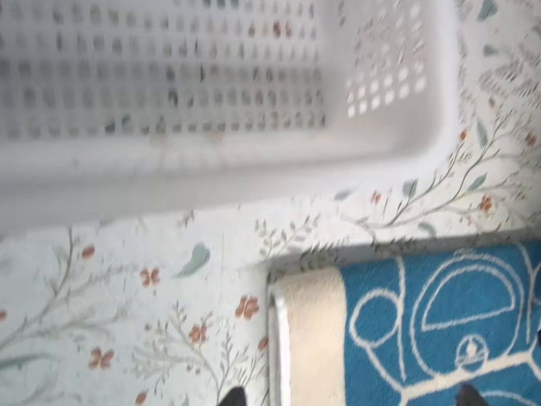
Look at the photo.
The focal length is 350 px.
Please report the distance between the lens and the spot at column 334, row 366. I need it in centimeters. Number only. 27
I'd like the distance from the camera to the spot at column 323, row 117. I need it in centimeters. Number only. 28
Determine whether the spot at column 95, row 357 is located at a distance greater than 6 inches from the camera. Yes
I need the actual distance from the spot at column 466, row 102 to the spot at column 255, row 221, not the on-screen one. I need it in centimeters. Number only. 23
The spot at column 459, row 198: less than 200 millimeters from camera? No
